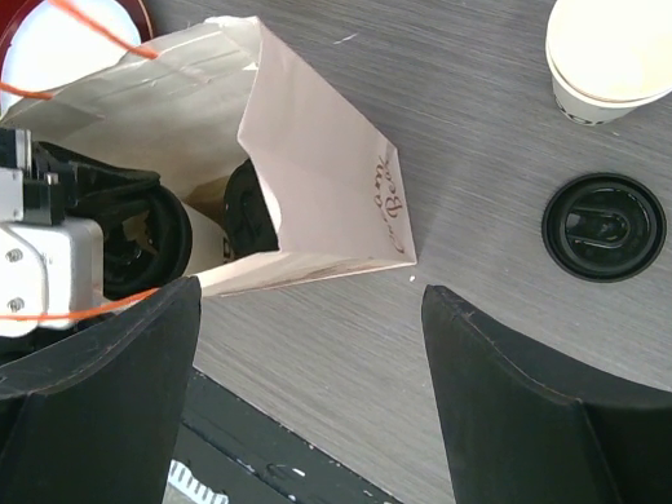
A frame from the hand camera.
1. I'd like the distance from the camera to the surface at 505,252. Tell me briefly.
Approximately 443 mm.
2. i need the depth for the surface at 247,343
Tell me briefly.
523 mm or so.
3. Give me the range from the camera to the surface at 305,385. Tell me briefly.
Roughly 502 mm.
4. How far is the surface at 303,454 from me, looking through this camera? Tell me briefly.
502 mm from the camera.
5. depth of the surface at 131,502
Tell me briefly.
That's 98 mm.
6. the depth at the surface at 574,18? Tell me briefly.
Close to 310 mm.
